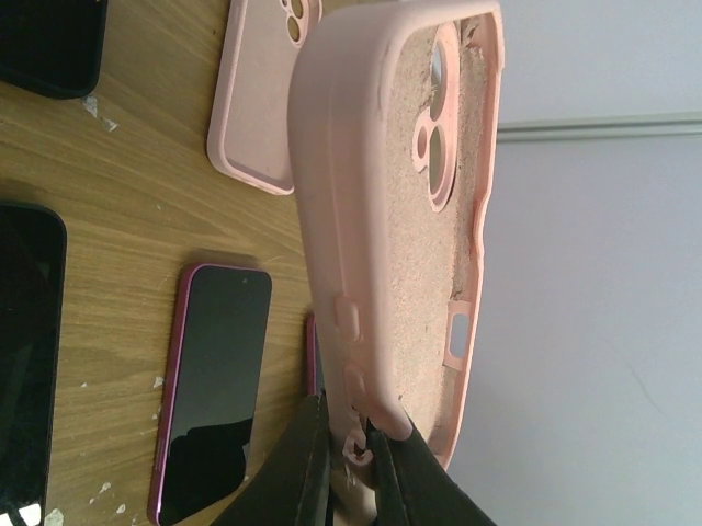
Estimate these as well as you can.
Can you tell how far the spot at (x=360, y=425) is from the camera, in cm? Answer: Estimated at 7.6 cm.
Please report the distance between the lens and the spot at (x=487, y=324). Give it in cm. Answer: Approximately 76.7 cm.
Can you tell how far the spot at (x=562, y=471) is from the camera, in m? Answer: That's 0.687 m.
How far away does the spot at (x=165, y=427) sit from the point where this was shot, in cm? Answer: Somewhere near 22.7 cm.
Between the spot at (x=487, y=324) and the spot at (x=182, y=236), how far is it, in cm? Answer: Looks like 64.4 cm.
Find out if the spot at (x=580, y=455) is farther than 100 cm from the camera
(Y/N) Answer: N
